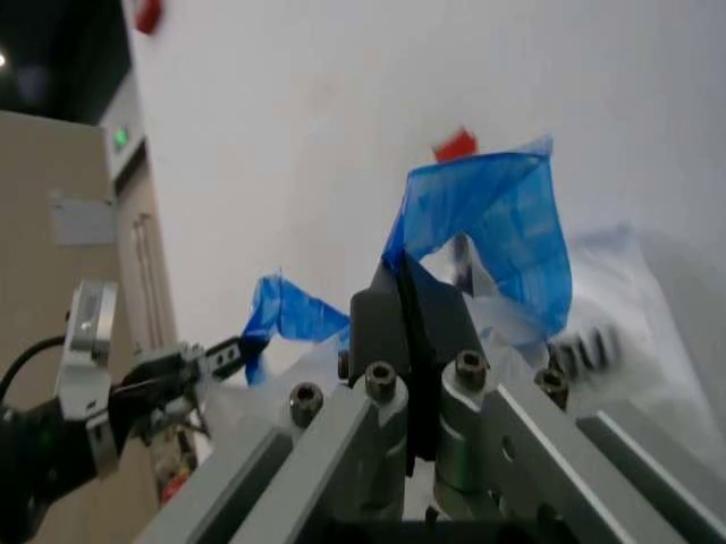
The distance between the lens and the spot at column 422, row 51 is 52.9 centimeters.
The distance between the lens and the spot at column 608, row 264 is 37.2 centimeters.
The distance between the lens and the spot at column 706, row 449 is 30.3 centimeters.
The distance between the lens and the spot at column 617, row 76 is 39.9 centimeters.
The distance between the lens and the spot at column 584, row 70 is 41.6 centimeters.
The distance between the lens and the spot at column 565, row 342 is 38.5 centimeters.
